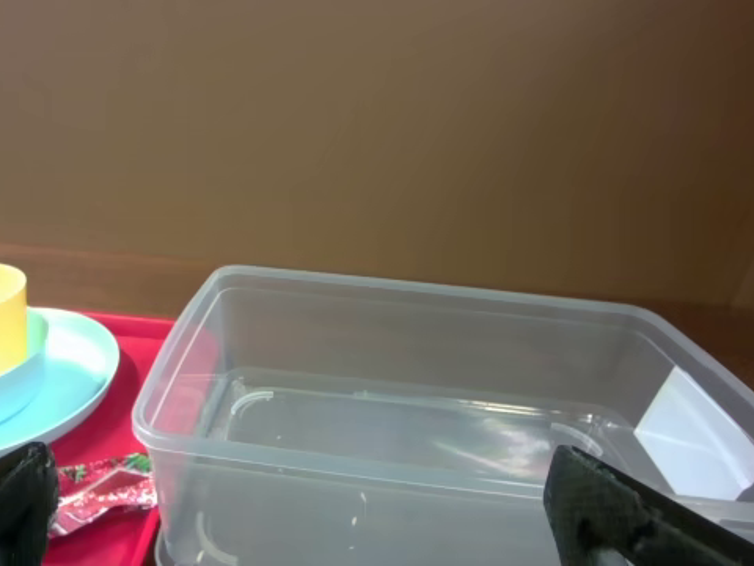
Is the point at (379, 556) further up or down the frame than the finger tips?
In the frame, the point at (379, 556) appears further down.
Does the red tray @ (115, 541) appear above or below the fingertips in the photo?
In the photo, the red tray @ (115, 541) is below the fingertips.
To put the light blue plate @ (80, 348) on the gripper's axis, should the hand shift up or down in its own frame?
It's down.
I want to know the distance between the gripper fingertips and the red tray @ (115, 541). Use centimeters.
It measures 22.8 centimeters.
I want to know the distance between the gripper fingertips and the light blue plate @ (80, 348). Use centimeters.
It measures 37.5 centimeters.
